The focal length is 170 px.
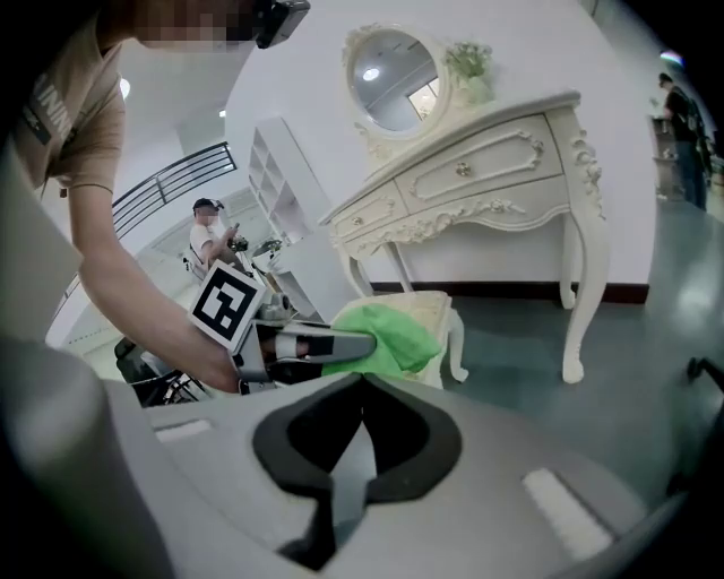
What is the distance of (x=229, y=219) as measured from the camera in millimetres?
3379

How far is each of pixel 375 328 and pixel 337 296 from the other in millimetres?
1341

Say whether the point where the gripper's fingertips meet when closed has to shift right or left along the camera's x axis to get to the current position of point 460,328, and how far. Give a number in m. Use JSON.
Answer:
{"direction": "right", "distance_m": 0.302}

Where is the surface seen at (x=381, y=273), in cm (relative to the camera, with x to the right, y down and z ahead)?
(18.0, -14.8, 149.8)

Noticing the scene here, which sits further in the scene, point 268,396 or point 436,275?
point 436,275

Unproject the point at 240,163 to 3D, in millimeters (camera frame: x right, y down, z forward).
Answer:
(-2240, -2343, 2324)

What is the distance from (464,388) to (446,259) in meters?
0.71

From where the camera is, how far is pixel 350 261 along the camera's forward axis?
2.876 ft

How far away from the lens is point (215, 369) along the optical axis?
5.14 inches

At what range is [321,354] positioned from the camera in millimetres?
160

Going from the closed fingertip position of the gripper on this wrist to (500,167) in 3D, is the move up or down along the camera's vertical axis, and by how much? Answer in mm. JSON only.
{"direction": "up", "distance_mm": 301}

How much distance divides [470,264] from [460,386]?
64.3 cm

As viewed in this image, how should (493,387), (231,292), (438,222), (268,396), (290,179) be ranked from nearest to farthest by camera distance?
(268,396) < (231,292) < (438,222) < (493,387) < (290,179)

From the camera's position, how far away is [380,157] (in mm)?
796

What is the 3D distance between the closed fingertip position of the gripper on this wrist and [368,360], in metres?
0.08

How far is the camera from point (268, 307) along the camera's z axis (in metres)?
0.16

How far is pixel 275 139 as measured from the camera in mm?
1107

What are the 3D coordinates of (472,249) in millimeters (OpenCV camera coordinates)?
(595, -217, 809)

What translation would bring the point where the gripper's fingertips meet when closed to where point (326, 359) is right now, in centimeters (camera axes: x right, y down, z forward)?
(-2.8, 1.6, 5.4)

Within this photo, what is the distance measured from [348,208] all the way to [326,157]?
2.844 ft

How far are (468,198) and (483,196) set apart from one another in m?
0.04

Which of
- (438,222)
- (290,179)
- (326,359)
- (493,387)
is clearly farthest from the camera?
(290,179)

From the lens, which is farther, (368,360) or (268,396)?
(368,360)

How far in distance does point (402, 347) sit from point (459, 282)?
959 mm

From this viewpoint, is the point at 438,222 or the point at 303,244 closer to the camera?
the point at 438,222

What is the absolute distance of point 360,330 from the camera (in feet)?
0.64

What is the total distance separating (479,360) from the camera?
2.065 ft
